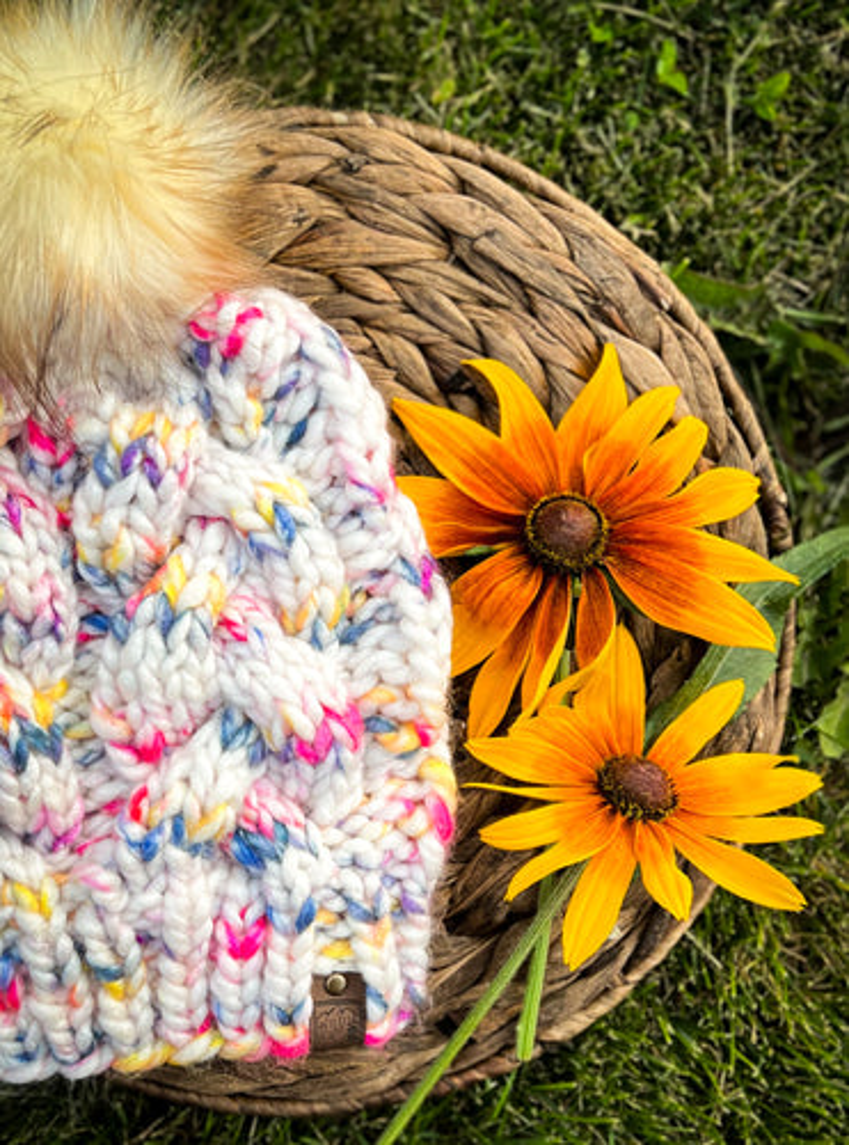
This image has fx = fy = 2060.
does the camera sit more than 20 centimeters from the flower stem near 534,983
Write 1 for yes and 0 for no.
1

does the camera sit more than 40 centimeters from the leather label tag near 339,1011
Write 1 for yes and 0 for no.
1

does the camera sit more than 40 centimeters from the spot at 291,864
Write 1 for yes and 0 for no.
1

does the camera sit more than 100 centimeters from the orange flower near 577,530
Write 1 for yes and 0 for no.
0

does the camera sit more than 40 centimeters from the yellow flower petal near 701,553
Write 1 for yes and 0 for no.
1

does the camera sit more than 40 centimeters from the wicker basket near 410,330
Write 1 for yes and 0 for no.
1

